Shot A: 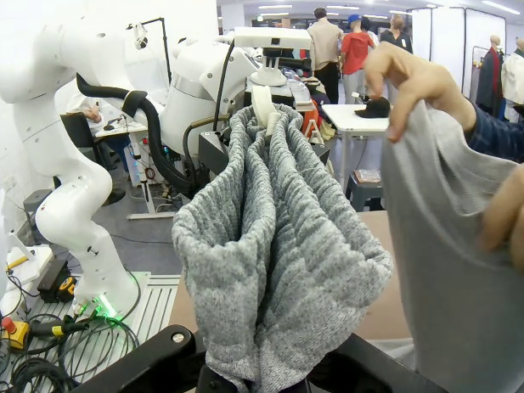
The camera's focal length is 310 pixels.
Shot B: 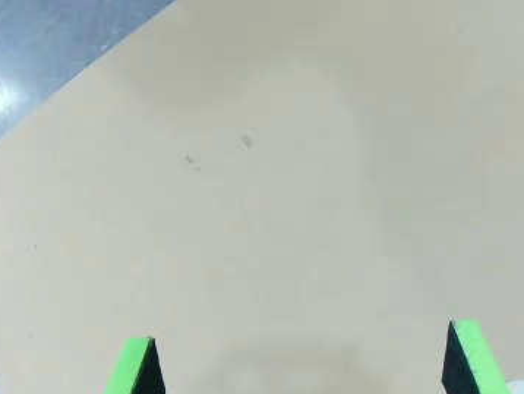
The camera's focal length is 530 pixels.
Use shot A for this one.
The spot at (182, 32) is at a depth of 3.37 meters.
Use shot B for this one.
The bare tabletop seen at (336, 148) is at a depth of 0.47 meters.
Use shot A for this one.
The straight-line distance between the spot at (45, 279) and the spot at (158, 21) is 2.12 meters.
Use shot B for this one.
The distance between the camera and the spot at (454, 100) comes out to 0.45 meters.
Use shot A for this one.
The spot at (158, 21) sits 2.10 meters from the camera.
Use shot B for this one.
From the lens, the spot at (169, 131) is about 0.51 meters away.
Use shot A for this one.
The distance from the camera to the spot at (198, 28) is 3.45 meters.
